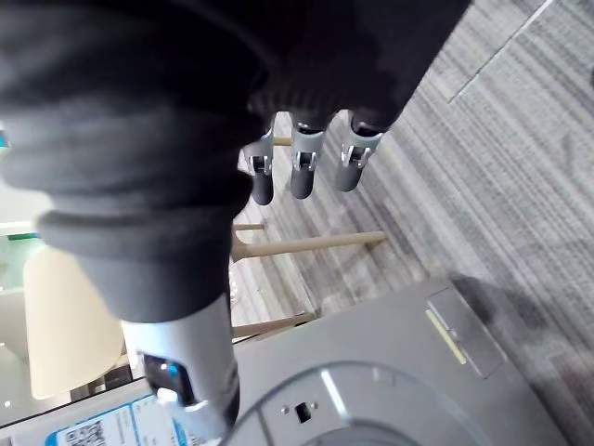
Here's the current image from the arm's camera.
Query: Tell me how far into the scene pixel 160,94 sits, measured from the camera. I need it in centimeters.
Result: Approximately 4.3 cm.
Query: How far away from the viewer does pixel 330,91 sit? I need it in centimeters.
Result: Approximately 7.9 cm.
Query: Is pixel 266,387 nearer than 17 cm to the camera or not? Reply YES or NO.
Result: NO.
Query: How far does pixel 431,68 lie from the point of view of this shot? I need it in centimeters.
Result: Approximately 56.7 cm.
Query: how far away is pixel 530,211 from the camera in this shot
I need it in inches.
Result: Approximately 18.5 in.
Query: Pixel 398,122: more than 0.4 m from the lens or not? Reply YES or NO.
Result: YES.
